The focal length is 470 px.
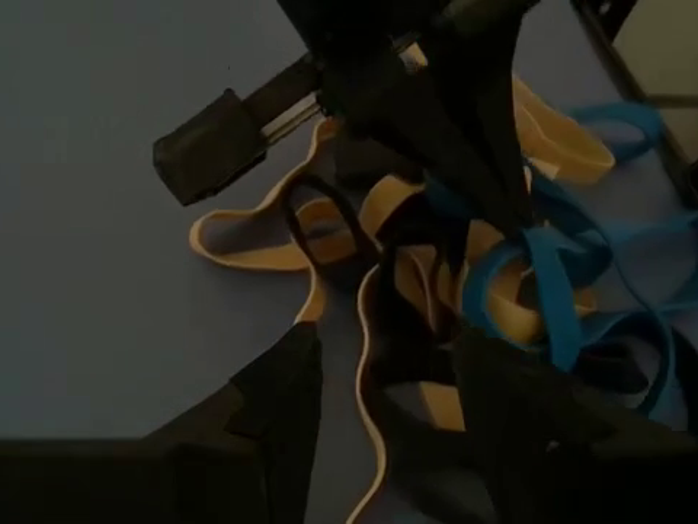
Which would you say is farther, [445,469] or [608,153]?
[608,153]

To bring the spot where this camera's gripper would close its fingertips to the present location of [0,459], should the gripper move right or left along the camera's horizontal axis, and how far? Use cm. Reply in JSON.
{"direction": "left", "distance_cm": 3.6}

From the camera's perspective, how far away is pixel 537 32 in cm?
34.7

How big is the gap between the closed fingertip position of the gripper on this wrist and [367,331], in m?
0.081

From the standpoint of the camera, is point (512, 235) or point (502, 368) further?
point (512, 235)

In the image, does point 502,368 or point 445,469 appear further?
point 445,469

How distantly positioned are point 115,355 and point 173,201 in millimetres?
83

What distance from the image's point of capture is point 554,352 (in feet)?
0.552

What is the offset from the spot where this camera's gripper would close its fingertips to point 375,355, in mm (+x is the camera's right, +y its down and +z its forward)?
(1, 18, 80)

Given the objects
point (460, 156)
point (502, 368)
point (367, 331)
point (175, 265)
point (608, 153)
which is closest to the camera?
point (502, 368)

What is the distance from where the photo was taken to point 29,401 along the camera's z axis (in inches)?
7.13

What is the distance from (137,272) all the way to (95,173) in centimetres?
6.9

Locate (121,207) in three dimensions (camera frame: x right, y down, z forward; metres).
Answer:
(-0.114, -0.027, 0.234)

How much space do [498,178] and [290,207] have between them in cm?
10.1

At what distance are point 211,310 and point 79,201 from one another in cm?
9.5

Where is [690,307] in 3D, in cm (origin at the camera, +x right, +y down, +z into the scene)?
(16.1, 2.2, 22.0)

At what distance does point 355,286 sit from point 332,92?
0.298 ft

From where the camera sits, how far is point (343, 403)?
0.612ft

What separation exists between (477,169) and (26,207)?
21.5 centimetres

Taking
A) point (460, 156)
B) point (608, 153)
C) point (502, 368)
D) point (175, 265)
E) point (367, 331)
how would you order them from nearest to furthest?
point (502, 368)
point (460, 156)
point (367, 331)
point (175, 265)
point (608, 153)

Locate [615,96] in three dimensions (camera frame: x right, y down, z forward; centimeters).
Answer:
(17.8, -11.0, 31.2)

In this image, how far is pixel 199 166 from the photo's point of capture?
0.139 metres

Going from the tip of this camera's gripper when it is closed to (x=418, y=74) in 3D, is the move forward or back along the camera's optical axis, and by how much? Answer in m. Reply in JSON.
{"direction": "forward", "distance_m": 0.034}

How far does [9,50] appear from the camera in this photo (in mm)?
296

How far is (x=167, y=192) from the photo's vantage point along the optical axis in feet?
0.792

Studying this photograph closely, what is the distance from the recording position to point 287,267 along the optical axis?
0.707 ft

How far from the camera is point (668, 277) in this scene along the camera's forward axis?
0.233 meters
